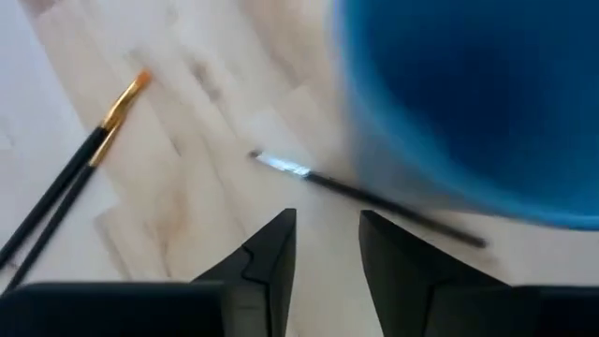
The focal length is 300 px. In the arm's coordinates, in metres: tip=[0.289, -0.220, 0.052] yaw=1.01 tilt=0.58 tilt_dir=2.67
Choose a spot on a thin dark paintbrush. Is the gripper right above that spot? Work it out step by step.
Thin dark paintbrush: pixel (365, 197)
Where the gripper would land: (324, 226)
Gap right in the image: about 0.023 m
Gap up in the image: about 0.016 m
Image right, in the arm's axes = (cos(yaw), sin(yaw)) = (cos(1.01), sin(1.01)) = (0.532, 0.847)
Image up, in the arm's axes = (-sin(yaw), cos(yaw)) = (-0.847, 0.532)
Move = gap right * image right + gap up * image up = 0.023 * (0.532, 0.847) + 0.016 * (-0.847, 0.532) = (-0.001, 0.028) m
Goal = tip + move = (0.289, -0.220) + (-0.001, 0.028) = (0.288, -0.192) m
Distance to move = sqrt((-0.001)^2 + 0.028^2) = 0.028 m
Lined up (within 0.02 m)? 0.028 >= 0.02, so no
